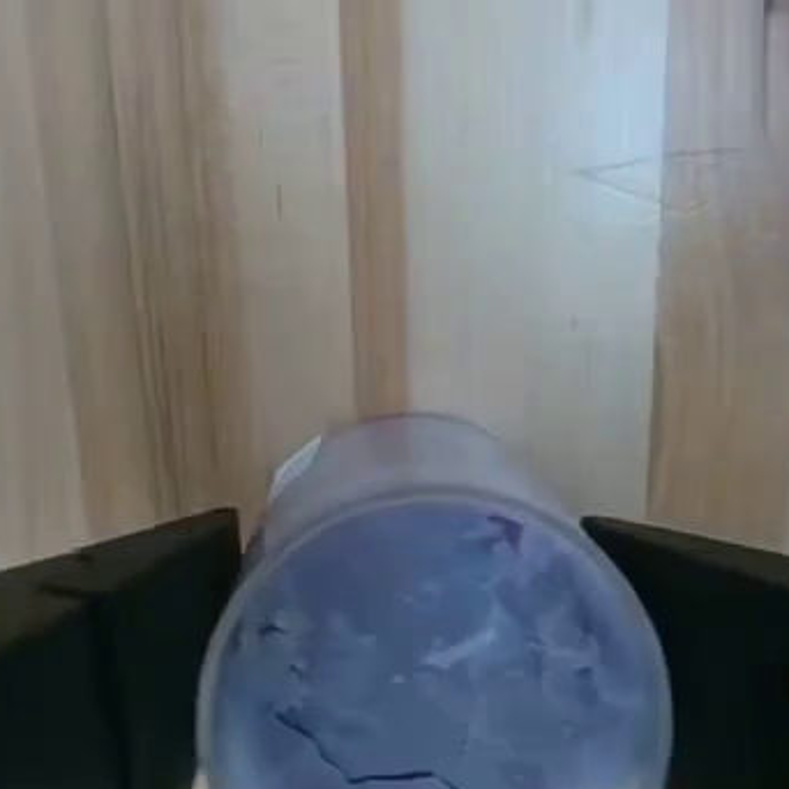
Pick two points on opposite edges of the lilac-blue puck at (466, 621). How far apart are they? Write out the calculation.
Actual size ~ 4.5 cm
Edges: (220, 621), (649, 621)
Size in the image = 649 - 220 = 429 px
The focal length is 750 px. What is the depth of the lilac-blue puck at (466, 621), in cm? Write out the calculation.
Depth = focal length * actual size / size in the image = 750 * 4.5 / 429 = 7.9 cm
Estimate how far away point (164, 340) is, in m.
0.111
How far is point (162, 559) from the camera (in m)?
0.076
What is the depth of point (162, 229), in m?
0.107
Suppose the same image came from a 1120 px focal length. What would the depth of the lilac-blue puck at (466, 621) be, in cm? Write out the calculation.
Depth = focal length * actual size / size in the image = 1120 * 4.5 / 429 = 11.7 cm
